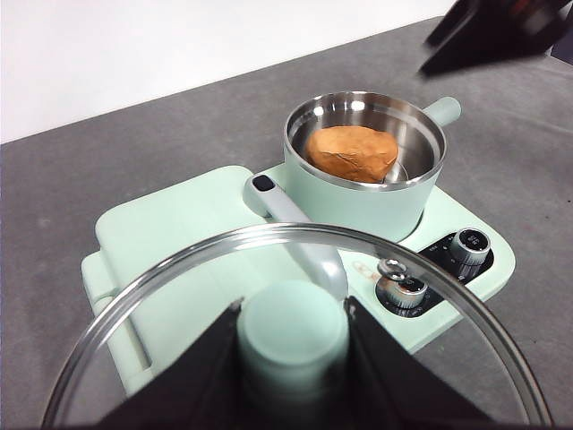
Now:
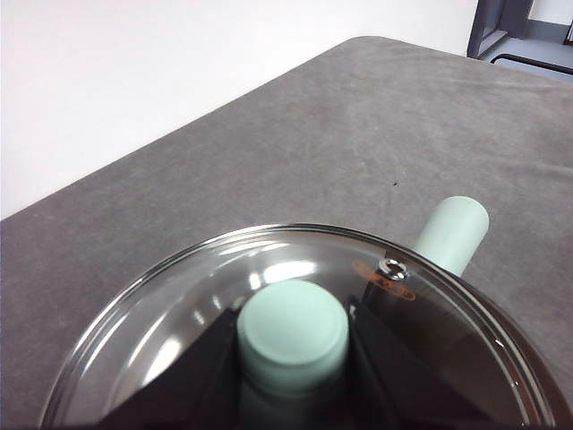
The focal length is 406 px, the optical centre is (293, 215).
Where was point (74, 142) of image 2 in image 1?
[240, 51]
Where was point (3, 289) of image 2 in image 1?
[197, 120]
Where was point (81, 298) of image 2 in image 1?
[238, 132]
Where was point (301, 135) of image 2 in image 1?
[380, 75]
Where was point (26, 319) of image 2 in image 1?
[210, 135]
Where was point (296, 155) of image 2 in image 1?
[374, 86]
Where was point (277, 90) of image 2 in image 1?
[371, 44]
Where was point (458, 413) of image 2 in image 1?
on the gripper
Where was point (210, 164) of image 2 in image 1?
[317, 81]
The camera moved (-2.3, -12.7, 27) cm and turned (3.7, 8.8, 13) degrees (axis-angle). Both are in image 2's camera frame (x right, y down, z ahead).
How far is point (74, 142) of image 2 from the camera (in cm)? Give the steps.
Match in image 1: (240, 51)
Lens distortion: small
With the camera's turn undone = (240, 51) rotated by (-3.7, -8.8, -13) degrees = (144, 98)
Parallax in x = 144 - 74 = 70 px
Pixels from centre = 144 - 293 = -149 px
Depth = (focal length · move right - pixels from centre · move ahead) / parallax = (406 · (-2.3) - (-149) · 27) / 70 = (-933.8 - (-4023)) / 70 = 3089.2 / 70 = 44.1 cm
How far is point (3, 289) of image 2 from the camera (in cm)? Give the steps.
Match in image 1: (197, 120)
Lens distortion: small
With the camera's turn undone = (197, 120) rotated by (-3.7, -8.8, -13) degrees = (113, 175)
Parallax in y = 175 - 289 = -114 px
Pixels from centre = 175 - 215 = -40 px
Depth = (focal length · move down - pixels from centre · move ahead) / parallax = (406 · (-12.7) - (-40) · 27) / (-114) = (-5156.2 - (-1080)) / (-114) = -4076.2 / (-114) = 35.8 cm
